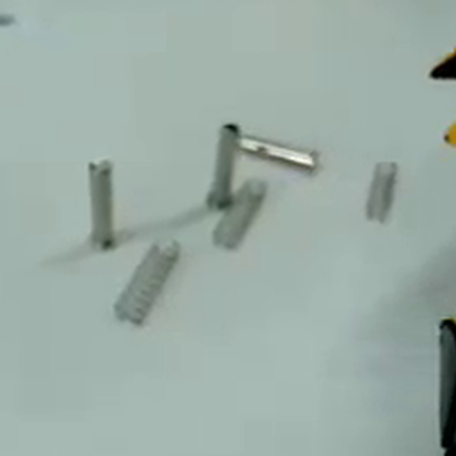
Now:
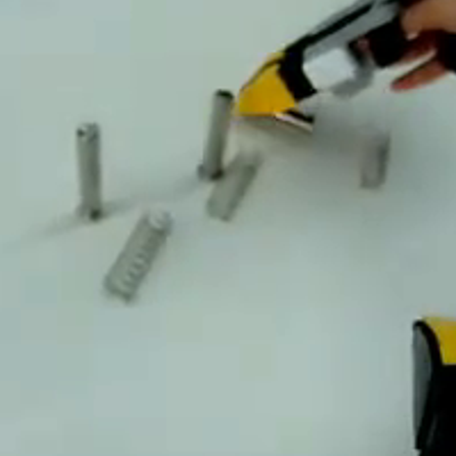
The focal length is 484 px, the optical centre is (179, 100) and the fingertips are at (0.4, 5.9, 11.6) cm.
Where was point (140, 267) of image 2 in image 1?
[149, 293]
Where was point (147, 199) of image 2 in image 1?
[157, 228]
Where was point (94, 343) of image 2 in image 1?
[102, 365]
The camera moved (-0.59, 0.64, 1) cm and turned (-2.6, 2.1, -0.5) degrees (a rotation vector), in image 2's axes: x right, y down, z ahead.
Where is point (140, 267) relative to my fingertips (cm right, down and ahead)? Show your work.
Same point in image 1: (149, 293)
Lens distortion: large, but it has little effect on this depth
Without the rotation = (149, 293) rotated by (2.6, -2.1, 0.5) degrees = (130, 268)
Disparity in x = 130 − 140 = -10 px
Pixels from centre = 130 − 179 = -49 px
Depth = (focal length × move right − pixels from centre × move ahead) ÷ disparity = (484 × (-0.59) − (-49) × 1) ÷ (-10) = (-285.56 − (-49)) ÷ (-10) = -236.56 ÷ (-10) = 23.7 cm
Right of the camera ≈ -2.0 cm
Down from the camera ≈ 8.5 cm
Offset = (right, down, depth) − fingertips = (-2.0, 8.5, 23.7) − (0.4, 5.9, 11.6) = (-2.4, 2.6, 12.1) cm
Would closing now pinch that exact spot? no
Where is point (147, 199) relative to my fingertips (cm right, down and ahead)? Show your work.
Same point in image 1: (157, 228)
Lens distortion: small
Without the rotation = (157, 228) rotated by (2.6, -2.1, 0.5) degrees = (139, 205)
Disparity in x = 139 − 147 = -8 px, too small to triangulate
Depth by eye ≈ 27.5 cm
Right of the camera = (x − centre x) × depth ÷ focal length = (147 − 179) × 27.5 ÷ 484 = -1.8 cm
Down from the camera = (y − centre y) × depth ÷ focal length = (199 − 100) × 27.5 ÷ 484 = 5.6 cm
Offset = (right, down, depth) − fingertips = (-1.8, 5.6, 27.5) − (0.4, 5.9, 11.6) = (-2.2, -0.3, 15.9) cm
Would closing now pinch that exact spot? no
